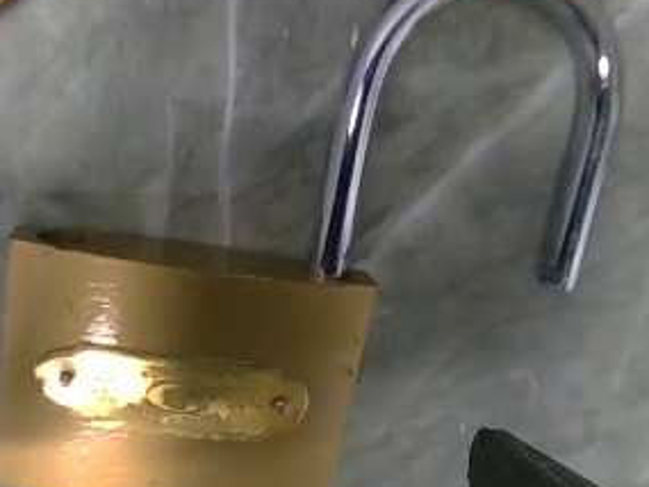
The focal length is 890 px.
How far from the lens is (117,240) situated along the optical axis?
0.532 ft

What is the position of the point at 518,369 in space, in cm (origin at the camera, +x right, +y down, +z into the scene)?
(4.1, 2.7, 19.2)

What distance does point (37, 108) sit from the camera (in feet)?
0.52

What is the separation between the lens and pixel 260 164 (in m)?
0.17

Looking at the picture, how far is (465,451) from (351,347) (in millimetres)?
47

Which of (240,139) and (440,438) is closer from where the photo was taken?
(240,139)

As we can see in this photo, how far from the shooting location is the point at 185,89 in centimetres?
16.2

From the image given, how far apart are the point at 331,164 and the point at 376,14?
0.03 meters

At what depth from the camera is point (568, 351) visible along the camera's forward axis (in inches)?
7.59

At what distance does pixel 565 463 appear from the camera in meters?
0.20

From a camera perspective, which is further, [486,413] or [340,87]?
[486,413]

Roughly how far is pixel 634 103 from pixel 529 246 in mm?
33

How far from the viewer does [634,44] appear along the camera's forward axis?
176 mm

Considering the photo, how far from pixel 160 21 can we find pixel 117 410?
0.226ft

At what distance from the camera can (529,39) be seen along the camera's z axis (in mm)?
172

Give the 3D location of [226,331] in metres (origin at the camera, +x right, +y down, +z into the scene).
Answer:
(-0.017, 0.016, 0.158)

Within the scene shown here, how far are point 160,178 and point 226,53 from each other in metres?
0.03

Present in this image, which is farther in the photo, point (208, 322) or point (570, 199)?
point (570, 199)

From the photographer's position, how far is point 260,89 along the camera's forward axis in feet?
0.54

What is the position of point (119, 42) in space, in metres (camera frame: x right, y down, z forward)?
(-0.036, -0.035, 0.157)

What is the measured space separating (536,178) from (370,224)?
34 mm
